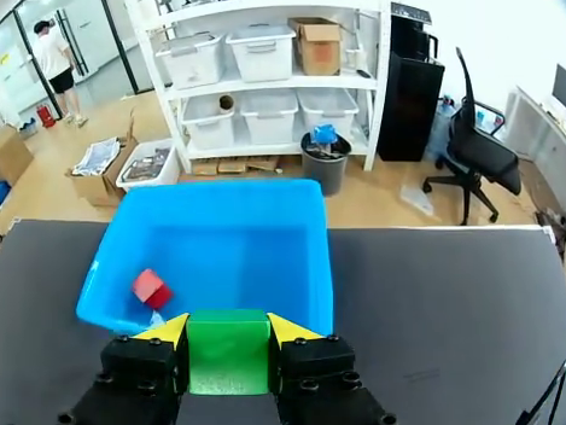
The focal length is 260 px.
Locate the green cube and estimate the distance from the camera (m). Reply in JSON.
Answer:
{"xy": [227, 350], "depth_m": 0.087}

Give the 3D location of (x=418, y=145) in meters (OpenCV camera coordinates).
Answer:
(0.872, -0.425, 1.424)

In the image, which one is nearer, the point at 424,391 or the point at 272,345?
the point at 272,345

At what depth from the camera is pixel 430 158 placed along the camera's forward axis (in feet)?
5.076

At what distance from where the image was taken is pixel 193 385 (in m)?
0.080

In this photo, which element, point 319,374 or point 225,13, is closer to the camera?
point 319,374

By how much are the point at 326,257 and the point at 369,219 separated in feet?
3.621

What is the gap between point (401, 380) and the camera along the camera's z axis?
18.7 cm

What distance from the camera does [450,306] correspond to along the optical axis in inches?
9.15

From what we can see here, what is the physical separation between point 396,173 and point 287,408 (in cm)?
158.2

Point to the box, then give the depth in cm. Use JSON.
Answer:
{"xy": [208, 249], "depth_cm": 28.6}

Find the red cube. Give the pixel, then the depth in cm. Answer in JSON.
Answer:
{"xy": [153, 289], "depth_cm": 22.4}

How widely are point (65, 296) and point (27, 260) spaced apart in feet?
0.502

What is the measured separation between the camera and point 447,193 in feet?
4.340

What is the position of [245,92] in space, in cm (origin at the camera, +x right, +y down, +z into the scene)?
(-18.2, -65.7, 127.5)

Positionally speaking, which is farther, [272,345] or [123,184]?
[123,184]

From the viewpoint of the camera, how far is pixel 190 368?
0.271ft

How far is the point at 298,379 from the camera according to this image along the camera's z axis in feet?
0.224

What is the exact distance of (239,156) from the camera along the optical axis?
1512 mm

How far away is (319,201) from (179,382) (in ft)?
0.655
